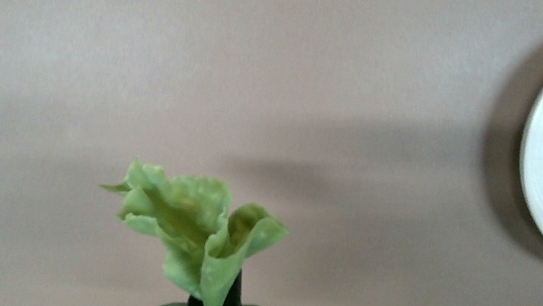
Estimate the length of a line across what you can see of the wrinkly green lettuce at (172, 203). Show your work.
Actual size ~ 5.5 cm
Edge pixels: (130, 165), (240, 265)
Size in pixels = sqrt((240 - 130)**2 + (265 - 165)**2) = 149 px
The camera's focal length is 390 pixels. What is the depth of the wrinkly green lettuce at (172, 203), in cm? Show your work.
Depth = focal length * actual size / size in pixels = 390 * 5.5 / 149 = 14.4 cm
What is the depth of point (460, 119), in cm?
29.3
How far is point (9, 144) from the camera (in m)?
0.30
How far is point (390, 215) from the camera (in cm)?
30.6
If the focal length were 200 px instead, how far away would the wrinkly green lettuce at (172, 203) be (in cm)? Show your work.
Depth = focal length * actual size / size in pixels = 200 * 5.5 / 149 = 7.4 cm
